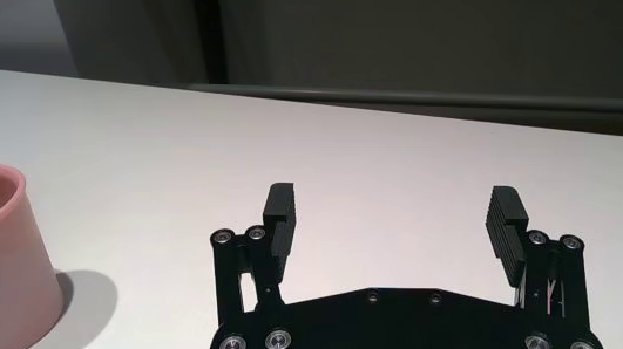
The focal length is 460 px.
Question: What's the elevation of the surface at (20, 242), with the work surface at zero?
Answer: ~6.2 centimeters

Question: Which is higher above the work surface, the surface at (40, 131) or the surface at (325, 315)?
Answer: the surface at (325, 315)

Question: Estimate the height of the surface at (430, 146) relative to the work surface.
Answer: ~0.0 centimeters

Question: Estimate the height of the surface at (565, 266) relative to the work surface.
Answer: ~11.8 centimeters

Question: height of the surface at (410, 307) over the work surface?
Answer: ~12.4 centimeters

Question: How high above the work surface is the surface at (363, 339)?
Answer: ~12.5 centimeters

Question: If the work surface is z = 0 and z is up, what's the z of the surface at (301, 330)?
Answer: ~12.5 centimeters

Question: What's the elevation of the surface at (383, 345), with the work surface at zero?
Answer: ~12.5 centimeters

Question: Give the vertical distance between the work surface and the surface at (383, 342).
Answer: ~12.5 centimeters

